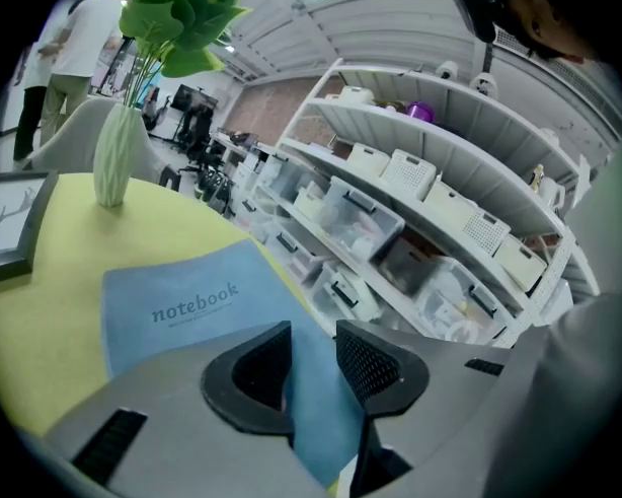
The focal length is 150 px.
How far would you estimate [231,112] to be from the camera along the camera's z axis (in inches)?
128.19

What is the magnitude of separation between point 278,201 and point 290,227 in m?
0.234

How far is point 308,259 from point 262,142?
255.4cm

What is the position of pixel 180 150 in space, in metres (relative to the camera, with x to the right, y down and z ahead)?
(-3.169, -2.386, 2.669)

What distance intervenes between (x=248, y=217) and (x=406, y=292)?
1.225m

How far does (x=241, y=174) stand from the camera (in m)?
1.664

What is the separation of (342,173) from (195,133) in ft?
7.755

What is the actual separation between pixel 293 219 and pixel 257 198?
479 millimetres

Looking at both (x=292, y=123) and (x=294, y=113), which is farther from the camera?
(x=294, y=113)

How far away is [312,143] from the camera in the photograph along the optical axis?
4.436 ft

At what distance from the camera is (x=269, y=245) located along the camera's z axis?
1.112 metres

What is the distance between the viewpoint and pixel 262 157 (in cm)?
162.9

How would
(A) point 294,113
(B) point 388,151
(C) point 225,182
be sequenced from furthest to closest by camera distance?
(A) point 294,113, (C) point 225,182, (B) point 388,151

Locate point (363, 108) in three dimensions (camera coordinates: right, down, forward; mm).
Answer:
(338, -911, 752)

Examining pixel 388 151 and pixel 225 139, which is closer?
pixel 388 151

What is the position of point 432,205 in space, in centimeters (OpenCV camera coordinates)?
(59.5, -21.3, 62.5)

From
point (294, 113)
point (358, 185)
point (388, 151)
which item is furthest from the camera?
point (294, 113)

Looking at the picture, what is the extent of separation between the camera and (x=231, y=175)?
9.183ft

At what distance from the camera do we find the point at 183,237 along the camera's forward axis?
0.566 feet

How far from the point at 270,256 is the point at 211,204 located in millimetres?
1559

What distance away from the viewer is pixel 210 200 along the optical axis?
4.555 feet

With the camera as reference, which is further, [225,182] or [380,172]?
[225,182]

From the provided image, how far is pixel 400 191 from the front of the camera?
2.236 feet
